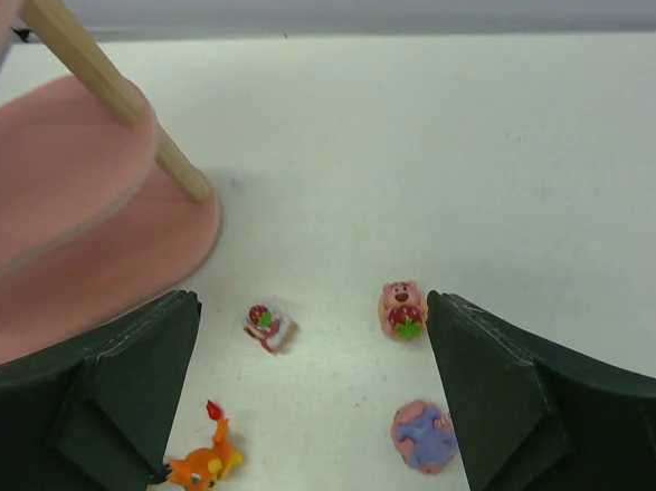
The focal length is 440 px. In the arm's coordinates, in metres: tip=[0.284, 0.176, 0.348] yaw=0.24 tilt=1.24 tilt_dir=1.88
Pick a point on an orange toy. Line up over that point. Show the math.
Orange toy: at (207, 465)
Where the gripper would land: (363, 354)
Offset right in the picture ≈ -0.145 m
Offset up in the picture ≈ -0.104 m
Picture right, in the arm's axes = (cos(yaw), sin(yaw)) = (cos(0.24), sin(0.24)) = (0.971, 0.238)
Picture up, in the arm's axes = (-sin(yaw), cos(yaw)) = (-0.238, 0.971)
Move = offset right · picture right + offset up · picture up = -0.145 · (0.971, 0.238) + (-0.104) · (-0.238, 0.971) = (-0.116, -0.135) m
New position = tip + move = (0.284, 0.176) + (-0.116, -0.135) = (0.168, 0.041) m
Length of the move = √((-0.116)² + (-0.135)²) = 0.178 m
Lined up before moving (within 0.02 m)? 0.178 ≥ 0.02, so no
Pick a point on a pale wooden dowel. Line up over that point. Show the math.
Pale wooden dowel: at (45, 13)
Where the gripper would land: (363, 354)
Offset right in the picture ≈ -0.185 m
Offset up in the picture ≈ 0.195 m
Picture right, in the arm's axes = (cos(yaw), sin(yaw)) = (cos(0.24), sin(0.24)) = (0.971, 0.238)
Picture up, in the arm's axes = (-sin(yaw), cos(yaw)) = (-0.238, 0.971)
Move = offset right · picture right + offset up · picture up = -0.185 · (0.971, 0.238) + 0.195 · (-0.238, 0.971) = (-0.226, 0.145) m
New position = tip + move = (0.284, 0.176) + (-0.226, 0.145) = (0.058, 0.321) m
Length of the move = √((-0.226)² + 0.145²) = 0.269 m
Lined up before moving (within 0.02 m)? 0.269 ≥ 0.02, so no
